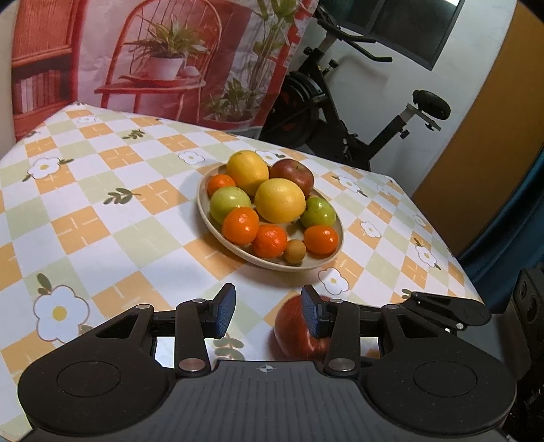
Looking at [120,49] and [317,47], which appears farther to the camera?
[317,47]

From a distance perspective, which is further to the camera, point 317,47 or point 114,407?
point 317,47

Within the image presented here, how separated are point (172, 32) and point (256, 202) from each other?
2.447ft

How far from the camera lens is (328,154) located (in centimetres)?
132.0

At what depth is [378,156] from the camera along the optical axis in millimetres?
1422

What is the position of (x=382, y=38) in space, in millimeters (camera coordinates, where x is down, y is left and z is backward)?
(-1228, -743, -1154)

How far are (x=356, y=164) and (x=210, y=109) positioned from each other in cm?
78.9

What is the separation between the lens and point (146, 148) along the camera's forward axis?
36.2 cm

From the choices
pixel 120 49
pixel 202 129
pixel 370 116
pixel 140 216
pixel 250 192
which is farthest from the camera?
pixel 370 116

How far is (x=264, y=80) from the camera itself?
111.1cm

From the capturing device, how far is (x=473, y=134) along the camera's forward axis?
623 millimetres

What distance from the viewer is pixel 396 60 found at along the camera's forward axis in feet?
3.573

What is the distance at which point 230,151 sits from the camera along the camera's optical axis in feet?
1.446

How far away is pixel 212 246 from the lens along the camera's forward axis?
0.271 m

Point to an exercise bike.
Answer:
(325, 103)

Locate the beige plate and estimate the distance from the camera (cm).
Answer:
(326, 260), 28.8 cm

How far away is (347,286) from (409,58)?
1.470 meters

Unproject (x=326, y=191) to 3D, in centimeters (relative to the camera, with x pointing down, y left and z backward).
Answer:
(-7.1, -11.0, -45.5)

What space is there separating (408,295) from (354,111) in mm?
1384
